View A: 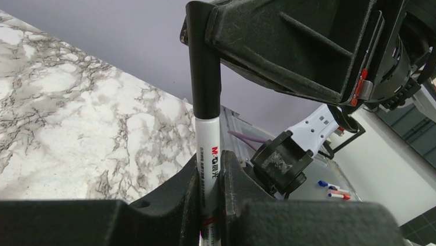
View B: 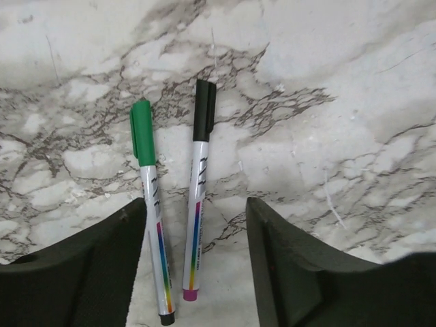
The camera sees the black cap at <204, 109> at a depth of 7.4 inches.
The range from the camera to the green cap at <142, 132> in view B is 7.3 inches.
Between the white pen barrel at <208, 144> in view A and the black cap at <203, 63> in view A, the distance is 1.3 inches.
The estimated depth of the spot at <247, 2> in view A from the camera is 3.5 inches.
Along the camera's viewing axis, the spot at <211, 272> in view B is 7.5 inches out.
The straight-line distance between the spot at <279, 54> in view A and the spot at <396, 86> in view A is 6.1 inches.
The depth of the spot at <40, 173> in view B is 7.5 inches.
